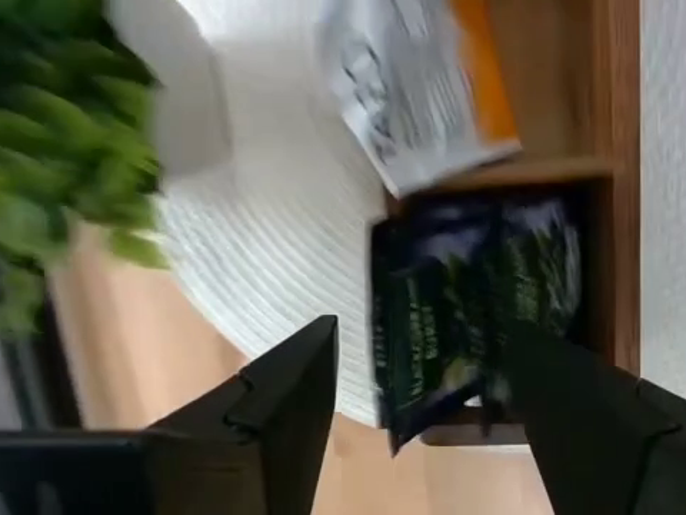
[INFO] the dark green tea sachet at pixel [472, 308] lateral offset (inches): right 0.6
[INFO] the white-and-orange sachet at pixel [416, 79] lateral offset (inches): left 0.1
[INFO] the dark green tea sachet at pixel [472, 308] distance along gripper axis (inches): 1.2
[INFO] vertical aim offset for the white-and-orange sachet at pixel [416, 79], gripper frame (inches): up 2.3
